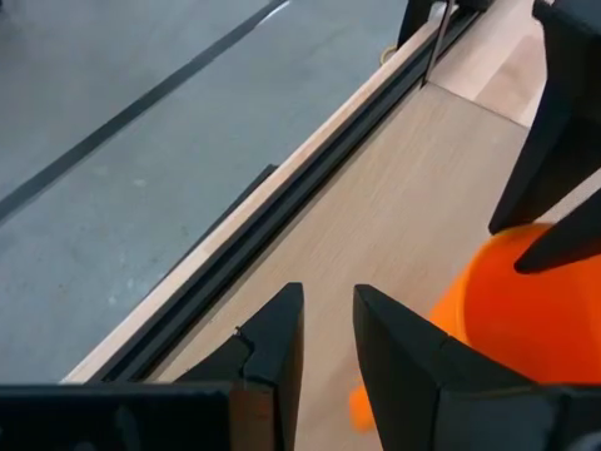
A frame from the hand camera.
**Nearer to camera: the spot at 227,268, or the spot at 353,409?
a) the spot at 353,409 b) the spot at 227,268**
a

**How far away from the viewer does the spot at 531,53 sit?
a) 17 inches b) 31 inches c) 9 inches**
a

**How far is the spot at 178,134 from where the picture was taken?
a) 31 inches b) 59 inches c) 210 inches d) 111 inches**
b

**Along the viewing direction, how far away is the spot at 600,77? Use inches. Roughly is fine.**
5 inches

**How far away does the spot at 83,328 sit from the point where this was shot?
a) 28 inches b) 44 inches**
b

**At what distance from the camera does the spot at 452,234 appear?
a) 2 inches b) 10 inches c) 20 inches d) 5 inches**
b

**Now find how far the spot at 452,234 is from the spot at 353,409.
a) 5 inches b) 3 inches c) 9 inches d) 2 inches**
a

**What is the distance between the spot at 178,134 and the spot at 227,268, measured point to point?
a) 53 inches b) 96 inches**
a

